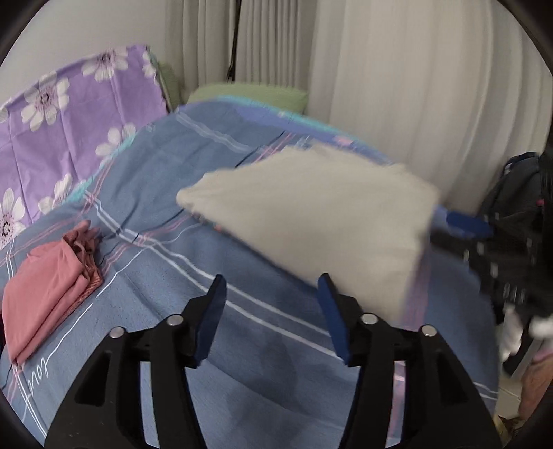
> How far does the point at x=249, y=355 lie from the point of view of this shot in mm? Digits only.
125
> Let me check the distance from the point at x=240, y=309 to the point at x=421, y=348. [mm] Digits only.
127
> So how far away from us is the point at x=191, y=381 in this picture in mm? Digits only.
110
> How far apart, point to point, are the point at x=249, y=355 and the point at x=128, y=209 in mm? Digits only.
334
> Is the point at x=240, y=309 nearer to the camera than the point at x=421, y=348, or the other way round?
point at x=421, y=348
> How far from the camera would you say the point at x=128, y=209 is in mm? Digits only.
318
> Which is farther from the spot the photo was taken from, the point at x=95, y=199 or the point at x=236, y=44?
point at x=236, y=44
